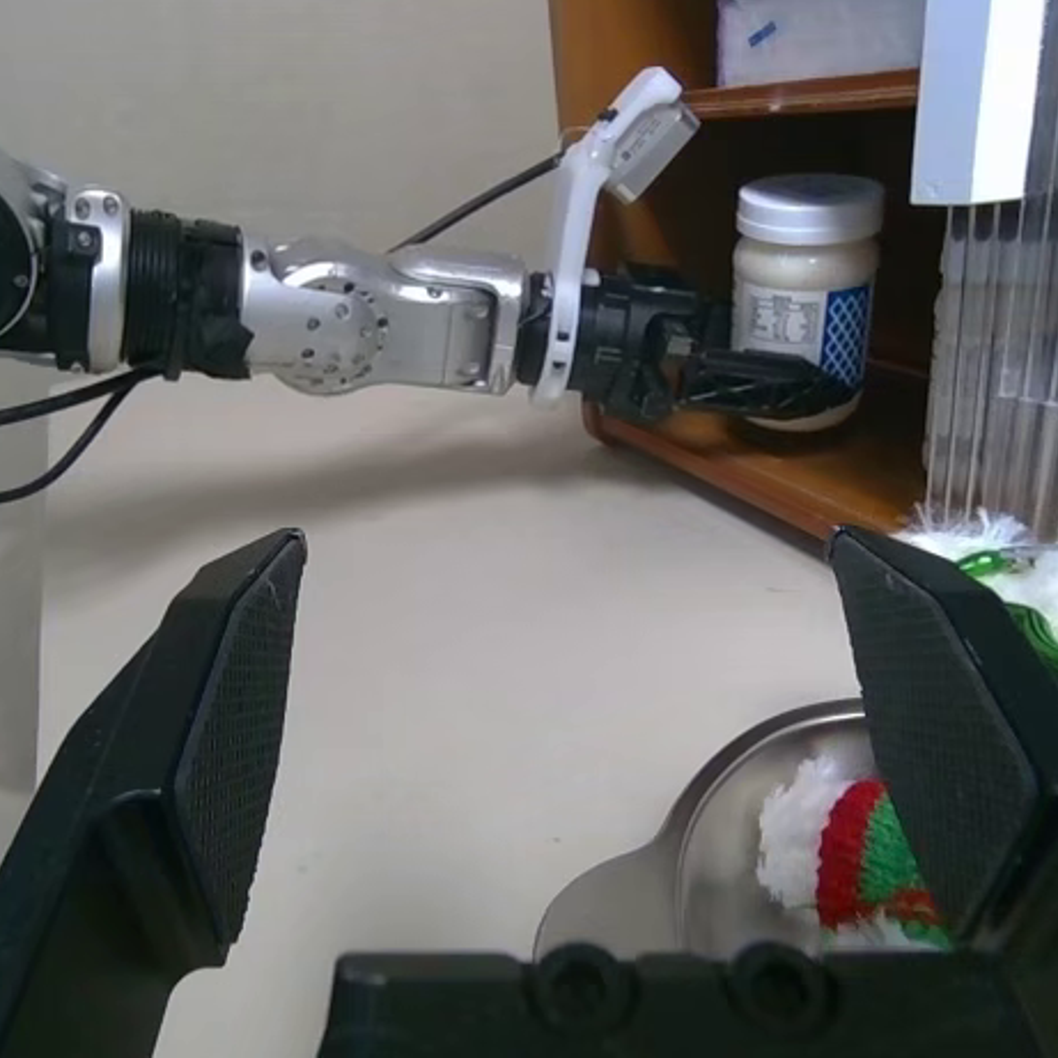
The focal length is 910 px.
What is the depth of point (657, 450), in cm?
42.6
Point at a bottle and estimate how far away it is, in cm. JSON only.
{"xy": [806, 265], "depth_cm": 34.7}
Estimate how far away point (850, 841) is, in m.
0.171
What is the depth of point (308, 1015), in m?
0.198
